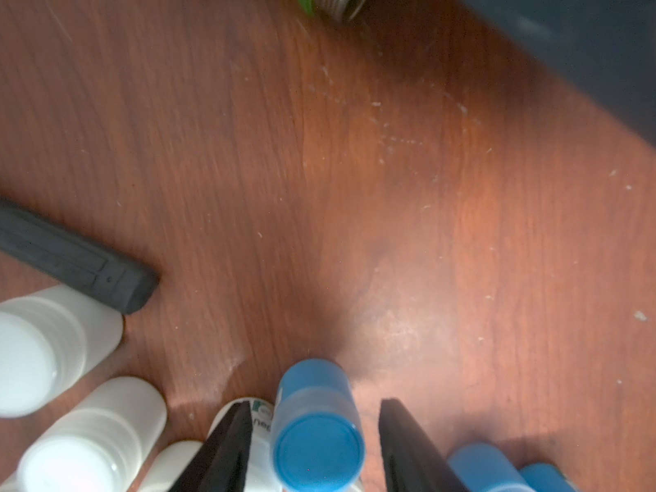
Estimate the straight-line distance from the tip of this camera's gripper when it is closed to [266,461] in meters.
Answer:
0.028

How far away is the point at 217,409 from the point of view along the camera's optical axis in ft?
0.396

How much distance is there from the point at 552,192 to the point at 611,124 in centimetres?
3.4

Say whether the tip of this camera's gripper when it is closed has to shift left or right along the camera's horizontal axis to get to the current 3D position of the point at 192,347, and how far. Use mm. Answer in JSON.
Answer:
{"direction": "left", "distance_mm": 55}

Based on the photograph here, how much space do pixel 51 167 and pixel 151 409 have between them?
0.099 m

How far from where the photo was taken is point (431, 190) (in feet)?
0.384

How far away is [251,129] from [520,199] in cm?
11.5

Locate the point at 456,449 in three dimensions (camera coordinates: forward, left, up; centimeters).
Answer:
(13.4, -6.2, -9.3)

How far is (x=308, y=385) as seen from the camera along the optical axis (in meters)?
0.103

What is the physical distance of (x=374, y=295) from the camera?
120 millimetres

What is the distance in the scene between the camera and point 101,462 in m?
0.088

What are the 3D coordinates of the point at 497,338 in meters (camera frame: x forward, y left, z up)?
(0.128, -0.077, -0.040)

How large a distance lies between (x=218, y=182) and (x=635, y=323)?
0.197 m

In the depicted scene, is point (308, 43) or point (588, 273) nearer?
point (308, 43)

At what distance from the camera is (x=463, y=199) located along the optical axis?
0.119 m

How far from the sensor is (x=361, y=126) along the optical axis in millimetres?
111

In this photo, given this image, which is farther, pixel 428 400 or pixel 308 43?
pixel 428 400

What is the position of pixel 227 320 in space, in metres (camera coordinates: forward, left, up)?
(0.116, 0.043, -0.030)

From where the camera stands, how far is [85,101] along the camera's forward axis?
10.2 cm

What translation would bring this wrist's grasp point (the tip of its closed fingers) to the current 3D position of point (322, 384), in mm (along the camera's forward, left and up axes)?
(10, -1, 4)

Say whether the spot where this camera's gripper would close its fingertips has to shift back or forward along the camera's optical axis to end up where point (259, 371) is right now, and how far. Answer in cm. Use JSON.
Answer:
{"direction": "forward", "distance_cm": 2.6}

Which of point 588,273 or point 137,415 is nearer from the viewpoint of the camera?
point 137,415

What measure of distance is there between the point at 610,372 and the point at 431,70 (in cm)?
15.5

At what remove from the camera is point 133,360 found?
115 millimetres

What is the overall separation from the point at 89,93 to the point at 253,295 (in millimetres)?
95
